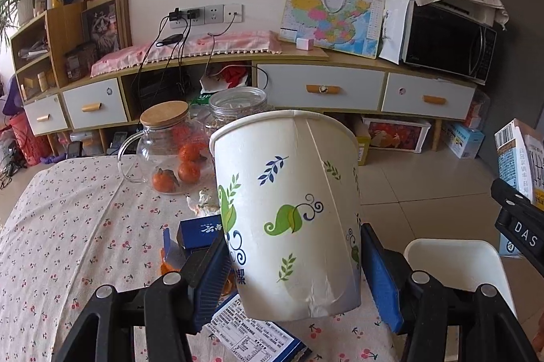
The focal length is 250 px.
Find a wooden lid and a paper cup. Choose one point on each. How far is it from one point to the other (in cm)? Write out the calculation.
Wooden lid: at (166, 114), depth ≈ 34.1 cm
Paper cup: at (284, 166), depth ≈ 9.1 cm
Offset across the image ≈ 21.6 cm
Depth offset = 34.1 - 9.1 = 25.0 cm
Straight-line distance = √(offset across the image² + depth offset²) = √(21.6² + 25.0²) = 33.0 cm
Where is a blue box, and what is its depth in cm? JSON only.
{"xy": [465, 141], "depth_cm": 104.9}
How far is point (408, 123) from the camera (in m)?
1.025
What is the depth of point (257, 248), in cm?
8.7
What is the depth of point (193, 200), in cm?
36.1
